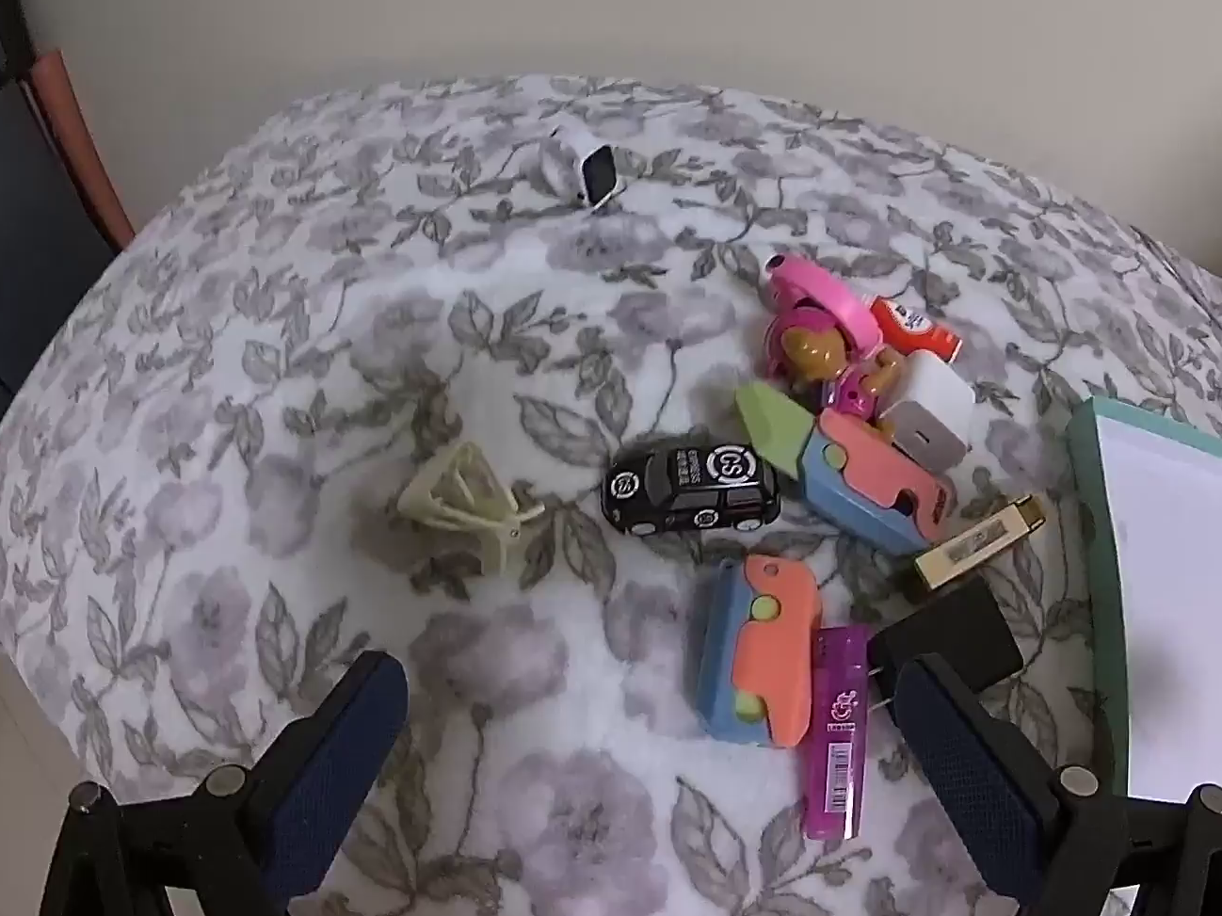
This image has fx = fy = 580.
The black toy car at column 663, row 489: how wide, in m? About 0.034 m across.
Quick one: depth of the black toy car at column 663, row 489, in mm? Approximately 229 mm.
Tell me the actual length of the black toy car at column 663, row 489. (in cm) I'd put the black toy car at column 663, row 489 at 7.1 cm.
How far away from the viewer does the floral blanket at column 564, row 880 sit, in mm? 175 mm from the camera.
